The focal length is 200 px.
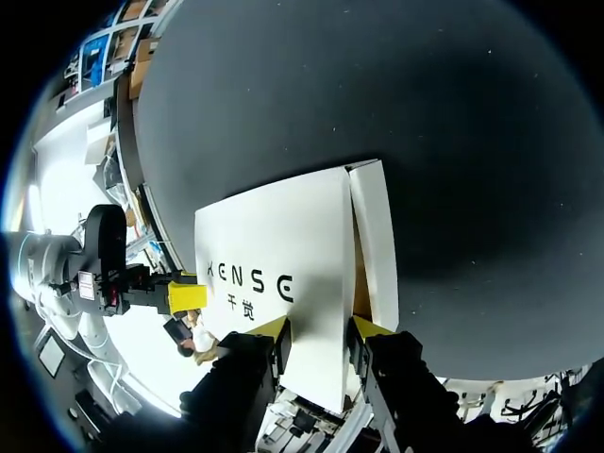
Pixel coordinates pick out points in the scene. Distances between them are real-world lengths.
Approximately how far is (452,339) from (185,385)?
3.879 m

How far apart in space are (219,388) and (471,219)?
144 mm

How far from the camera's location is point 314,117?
0.379 feet

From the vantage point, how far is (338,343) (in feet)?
0.302

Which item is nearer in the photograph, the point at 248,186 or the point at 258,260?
the point at 258,260

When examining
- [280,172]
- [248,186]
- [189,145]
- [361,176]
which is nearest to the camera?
[361,176]

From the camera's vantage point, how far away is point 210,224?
0.177m

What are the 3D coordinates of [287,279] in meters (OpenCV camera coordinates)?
(-0.016, 0.021, 0.109)

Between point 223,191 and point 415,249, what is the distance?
0.698 ft

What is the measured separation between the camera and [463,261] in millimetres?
103

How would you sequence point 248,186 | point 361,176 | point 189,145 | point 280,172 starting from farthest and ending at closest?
1. point 189,145
2. point 248,186
3. point 280,172
4. point 361,176

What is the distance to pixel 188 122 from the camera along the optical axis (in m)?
0.198

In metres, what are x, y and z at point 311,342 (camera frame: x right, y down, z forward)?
(-0.002, 0.057, 0.102)

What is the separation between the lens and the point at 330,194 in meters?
0.090

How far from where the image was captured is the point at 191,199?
0.287m

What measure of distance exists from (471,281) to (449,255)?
28 mm

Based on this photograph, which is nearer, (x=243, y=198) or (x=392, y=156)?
(x=392, y=156)

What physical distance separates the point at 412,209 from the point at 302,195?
67mm

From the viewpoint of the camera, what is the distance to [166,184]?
350 mm

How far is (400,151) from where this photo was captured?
0.322 ft

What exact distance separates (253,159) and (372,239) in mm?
133

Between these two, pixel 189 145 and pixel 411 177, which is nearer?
pixel 411 177

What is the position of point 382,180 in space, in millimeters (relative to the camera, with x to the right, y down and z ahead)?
(38, -35, 106)
